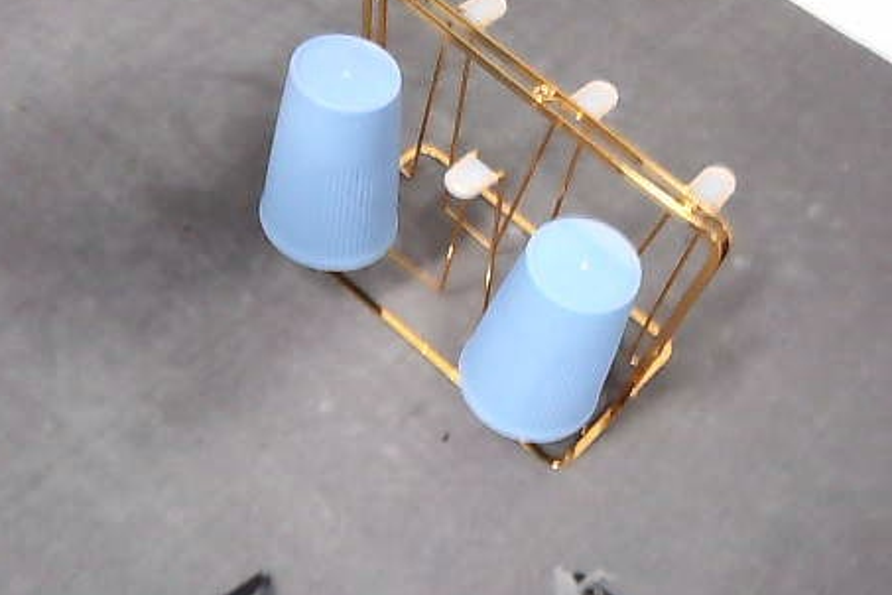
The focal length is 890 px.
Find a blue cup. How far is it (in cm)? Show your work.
Location: (329, 196)
Edge pixels: (326, 268), (336, 34)
Apparent size = √((336 − 326)² + (268 − 34)²) = 234 px
Real size ≈ 12.3 cm
Distance from the camera = focal length × real size ÷ apparent size = 890 × 12.3 ÷ 234 = 46.8 cm
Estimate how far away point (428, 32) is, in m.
0.68
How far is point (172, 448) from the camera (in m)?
0.50
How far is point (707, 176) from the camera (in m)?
0.46
